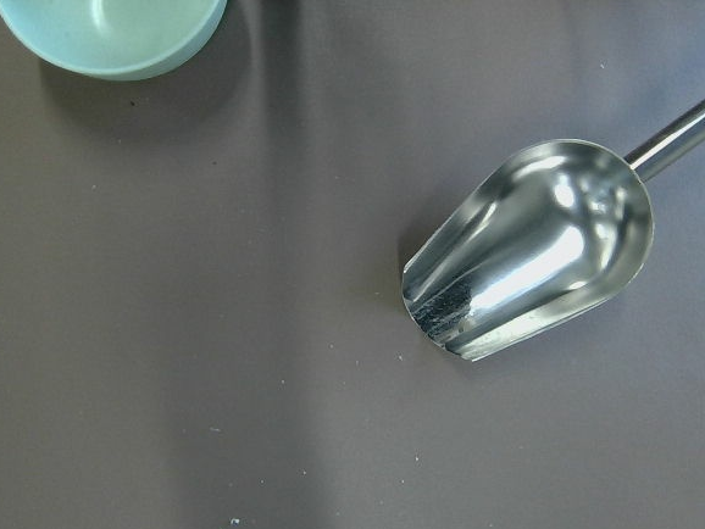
**How far is the shiny steel scoop @ (531, 254) located from the pale green round bowl @ (107, 16)?
[A] 19.2 inches [B] 30.7 inches [C] 49.2 inches [D] 12.0 inches**
D

**how far is it point (94, 302) to point (229, 134)
[A] 5.4 inches [B] 3.8 inches**
A

**distance point (240, 315) and point (425, 496)
[A] 12.0 inches [B] 6.4 inches [C] 1.8 inches [D] 3.4 inches**
B

